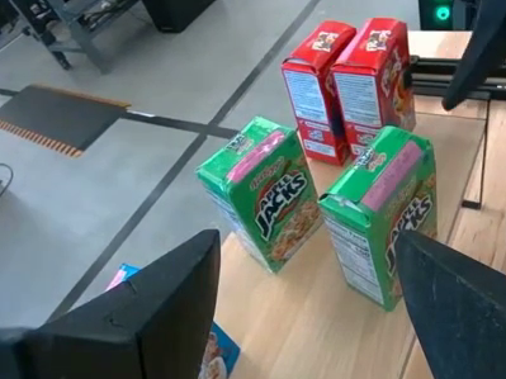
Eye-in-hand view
The correct sideways move for the gripper to line up with the blue box at [221, 353] is to the left.
To line the green cereal box at [379, 200] up with the gripper, the robot's other arm would have to move it in this image to the left.
In image terms, the vertical direction the green cereal box at [379, 200] must move to reach the red box at [306, 66] is up.
